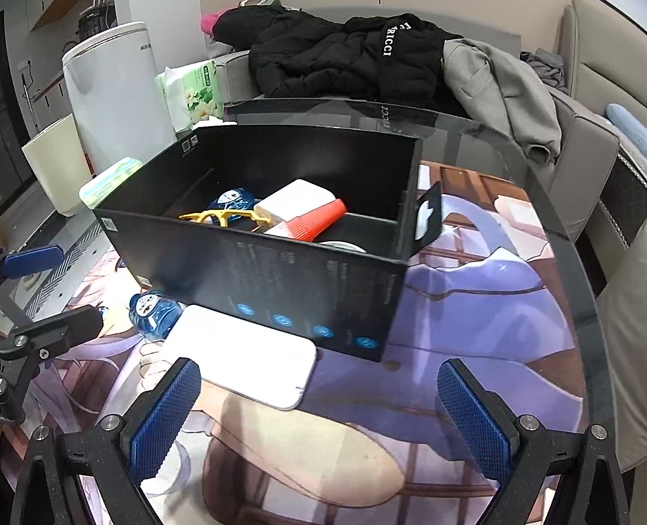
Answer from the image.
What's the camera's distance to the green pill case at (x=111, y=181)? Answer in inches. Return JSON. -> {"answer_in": 9.8}
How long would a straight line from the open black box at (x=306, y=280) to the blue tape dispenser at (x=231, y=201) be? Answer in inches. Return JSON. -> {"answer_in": 5.3}
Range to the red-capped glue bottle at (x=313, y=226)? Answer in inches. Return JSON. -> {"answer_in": 6.6}
